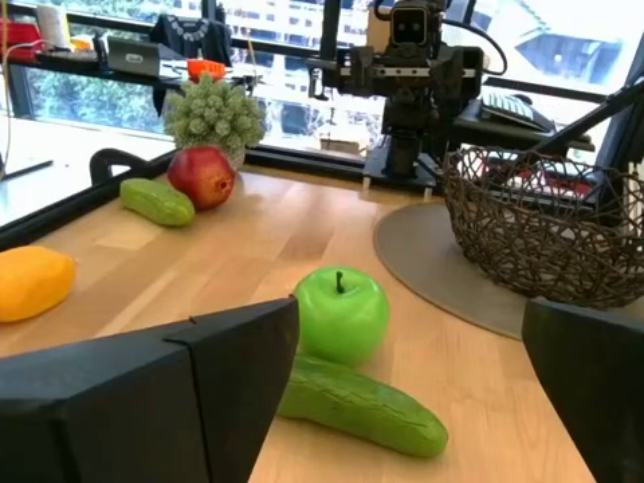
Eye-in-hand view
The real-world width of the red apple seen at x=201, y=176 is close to 0.082 meters.
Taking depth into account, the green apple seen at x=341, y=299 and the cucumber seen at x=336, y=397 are 0.072 meters apart.
